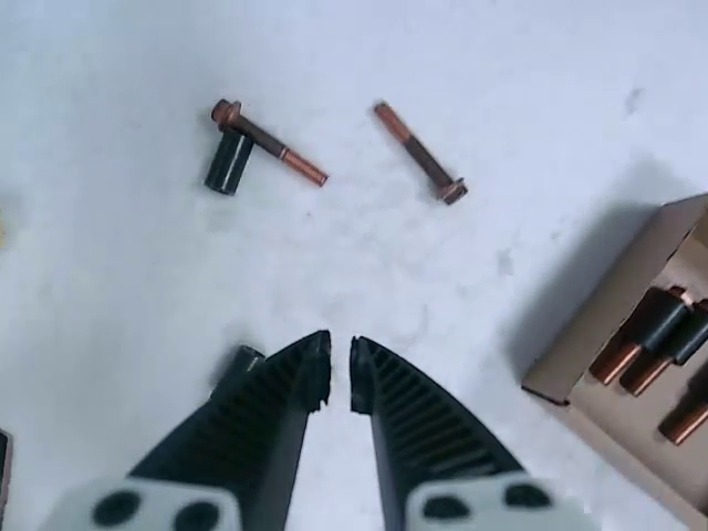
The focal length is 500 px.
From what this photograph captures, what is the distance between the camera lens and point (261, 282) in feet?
0.916

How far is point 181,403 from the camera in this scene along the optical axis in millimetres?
273

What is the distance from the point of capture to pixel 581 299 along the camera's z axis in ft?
0.953

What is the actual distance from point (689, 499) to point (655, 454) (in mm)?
34

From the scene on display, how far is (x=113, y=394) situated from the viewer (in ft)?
0.889

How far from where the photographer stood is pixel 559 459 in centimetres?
28.6

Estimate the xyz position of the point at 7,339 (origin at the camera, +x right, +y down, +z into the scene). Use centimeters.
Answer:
(-19.3, 3.9, 26.8)

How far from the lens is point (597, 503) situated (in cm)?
28.6

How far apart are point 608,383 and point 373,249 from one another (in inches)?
5.94

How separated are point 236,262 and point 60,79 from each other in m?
0.141

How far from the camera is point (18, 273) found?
0.886 ft

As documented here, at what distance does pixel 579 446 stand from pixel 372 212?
17.8 centimetres

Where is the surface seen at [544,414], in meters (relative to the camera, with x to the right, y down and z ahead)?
(0.102, 0.085, 0.286)

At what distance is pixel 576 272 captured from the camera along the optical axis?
11.46 inches

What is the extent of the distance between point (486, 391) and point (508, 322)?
4.1cm

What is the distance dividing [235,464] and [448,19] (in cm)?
28.6

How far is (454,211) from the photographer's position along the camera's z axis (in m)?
0.288

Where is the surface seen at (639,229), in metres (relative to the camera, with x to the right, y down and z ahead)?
(0.160, -0.021, 0.293)
